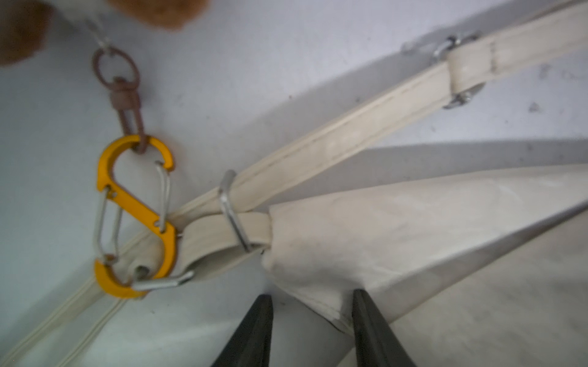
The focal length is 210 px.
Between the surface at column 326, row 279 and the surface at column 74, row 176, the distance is 97 mm.
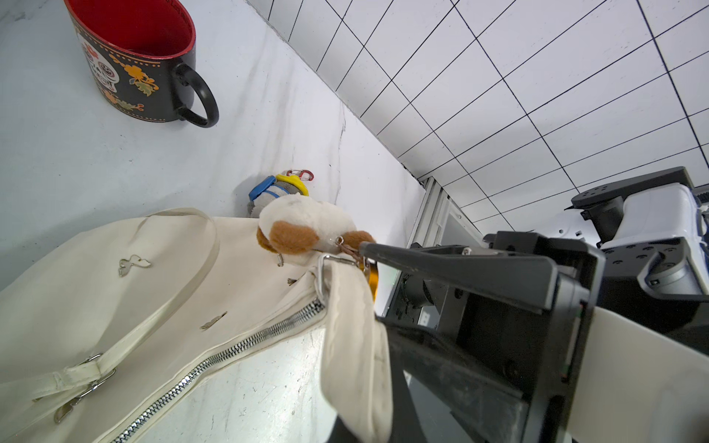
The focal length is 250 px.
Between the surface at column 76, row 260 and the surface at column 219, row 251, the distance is 121 mm.
